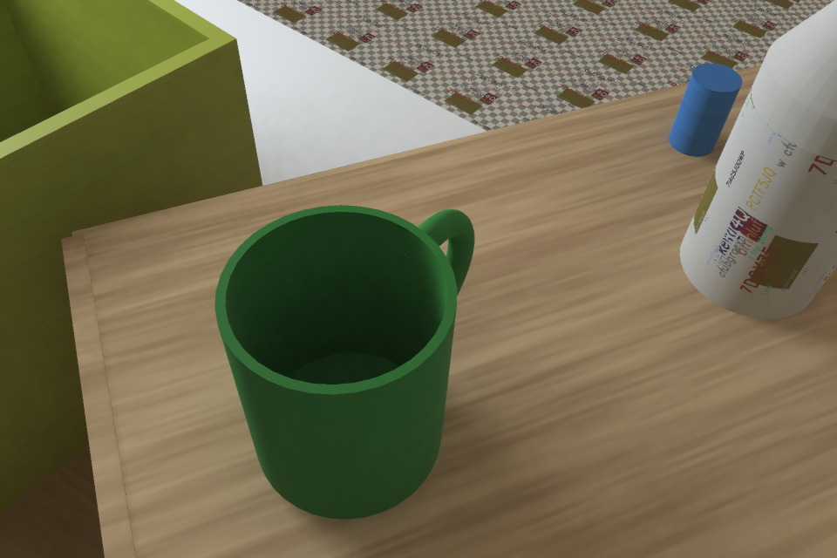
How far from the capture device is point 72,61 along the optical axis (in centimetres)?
54.1

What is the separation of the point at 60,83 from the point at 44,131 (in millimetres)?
294

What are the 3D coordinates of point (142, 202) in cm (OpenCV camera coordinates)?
(-14.8, -4.1, 39.7)

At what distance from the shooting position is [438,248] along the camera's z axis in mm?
228

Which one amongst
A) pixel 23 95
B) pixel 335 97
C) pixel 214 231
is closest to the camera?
pixel 214 231

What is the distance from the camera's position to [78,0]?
0.470 meters

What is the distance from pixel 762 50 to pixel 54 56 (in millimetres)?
2301

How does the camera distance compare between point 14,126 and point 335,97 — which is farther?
point 335,97

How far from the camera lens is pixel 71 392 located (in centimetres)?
43.5

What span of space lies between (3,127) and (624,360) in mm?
564

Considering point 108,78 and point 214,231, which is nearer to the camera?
point 214,231

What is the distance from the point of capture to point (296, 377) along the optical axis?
291 mm

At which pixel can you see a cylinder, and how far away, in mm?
[704, 109], 367 mm

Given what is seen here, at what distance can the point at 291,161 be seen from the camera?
65.2 centimetres

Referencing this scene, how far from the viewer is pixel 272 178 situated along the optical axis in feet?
2.092

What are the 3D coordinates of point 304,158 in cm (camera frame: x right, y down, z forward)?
(-10.1, -10.7, 65.5)

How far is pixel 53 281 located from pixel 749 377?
33.4 centimetres

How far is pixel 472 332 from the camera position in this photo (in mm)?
312
